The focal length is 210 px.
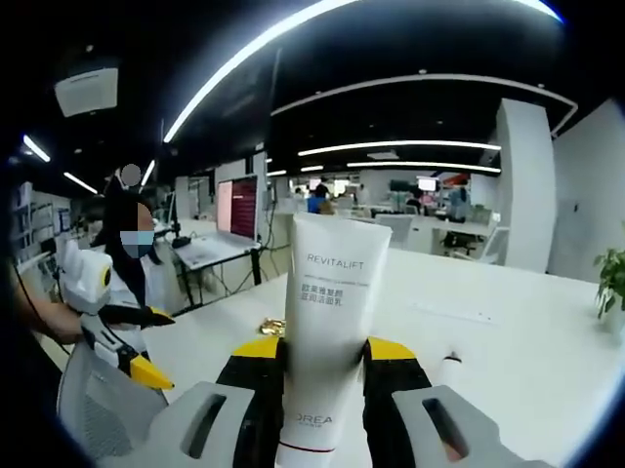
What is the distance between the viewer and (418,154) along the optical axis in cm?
503.9

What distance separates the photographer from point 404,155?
203.87 inches

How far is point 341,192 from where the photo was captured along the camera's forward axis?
5.55m

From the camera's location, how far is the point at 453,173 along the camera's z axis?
15.590ft

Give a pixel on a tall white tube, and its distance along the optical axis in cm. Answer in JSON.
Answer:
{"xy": [325, 331], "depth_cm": 9.9}

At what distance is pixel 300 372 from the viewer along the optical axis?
0.10 m

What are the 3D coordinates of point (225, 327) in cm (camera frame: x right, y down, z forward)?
(-24.0, 20.4, 43.0)

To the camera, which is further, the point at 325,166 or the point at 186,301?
the point at 325,166

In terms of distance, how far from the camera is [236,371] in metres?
0.07

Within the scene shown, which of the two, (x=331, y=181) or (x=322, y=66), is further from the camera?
(x=331, y=181)

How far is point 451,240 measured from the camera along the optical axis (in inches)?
132.53

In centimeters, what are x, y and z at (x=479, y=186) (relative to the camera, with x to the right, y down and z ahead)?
(428.7, -156.5, 437.9)

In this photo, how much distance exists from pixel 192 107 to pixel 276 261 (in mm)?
2808

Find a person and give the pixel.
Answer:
[122,273]

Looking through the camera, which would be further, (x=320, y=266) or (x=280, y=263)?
(x=280, y=263)

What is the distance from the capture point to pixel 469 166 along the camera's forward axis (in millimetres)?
4413

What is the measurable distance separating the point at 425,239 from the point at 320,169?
157.27 inches

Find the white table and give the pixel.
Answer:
(508, 331)

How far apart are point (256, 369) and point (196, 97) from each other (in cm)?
310.1

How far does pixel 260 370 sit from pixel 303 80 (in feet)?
10.83
